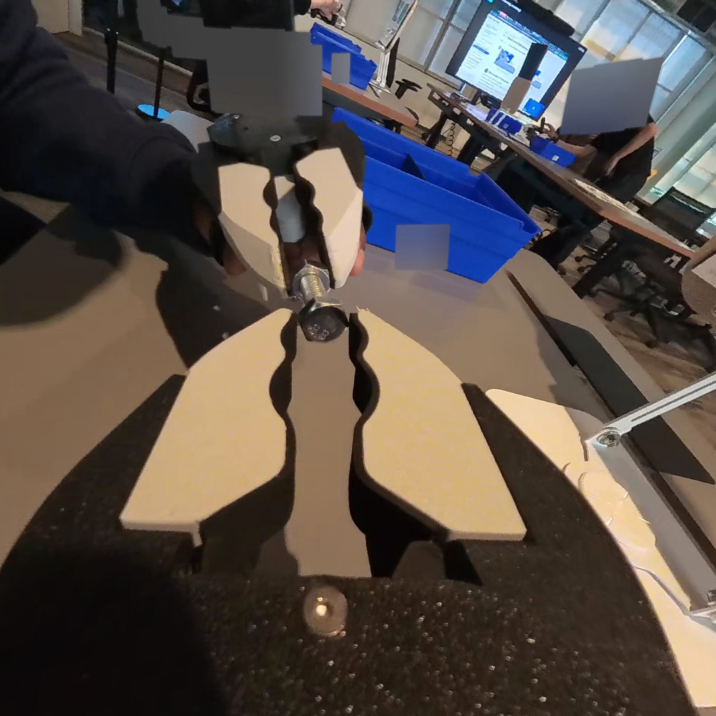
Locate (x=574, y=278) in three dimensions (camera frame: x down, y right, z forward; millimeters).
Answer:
(-776, 2024, 3881)

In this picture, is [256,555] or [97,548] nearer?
[97,548]

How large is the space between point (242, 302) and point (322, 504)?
0.589 ft

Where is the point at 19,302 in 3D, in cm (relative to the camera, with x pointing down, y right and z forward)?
(-3.6, -21.7, 22.5)

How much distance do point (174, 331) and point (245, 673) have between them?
0.259 meters

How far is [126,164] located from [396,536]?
0.340 m

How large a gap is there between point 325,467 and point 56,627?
0.204 meters

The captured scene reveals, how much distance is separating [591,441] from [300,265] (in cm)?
35.2

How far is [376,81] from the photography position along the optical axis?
6.434 feet

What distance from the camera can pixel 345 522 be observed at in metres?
0.231

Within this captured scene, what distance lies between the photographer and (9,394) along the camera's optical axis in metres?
0.189

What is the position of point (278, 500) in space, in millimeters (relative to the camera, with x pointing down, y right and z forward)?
(26, -15, 72)

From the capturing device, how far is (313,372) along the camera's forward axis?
0.304 meters

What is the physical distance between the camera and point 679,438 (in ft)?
1.670

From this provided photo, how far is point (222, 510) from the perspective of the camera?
6.4cm

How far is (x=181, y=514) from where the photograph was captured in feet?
0.207

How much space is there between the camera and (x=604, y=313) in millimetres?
3456

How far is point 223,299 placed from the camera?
31.4cm

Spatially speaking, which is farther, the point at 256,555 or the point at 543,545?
the point at 256,555

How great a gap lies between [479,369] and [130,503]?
388 mm
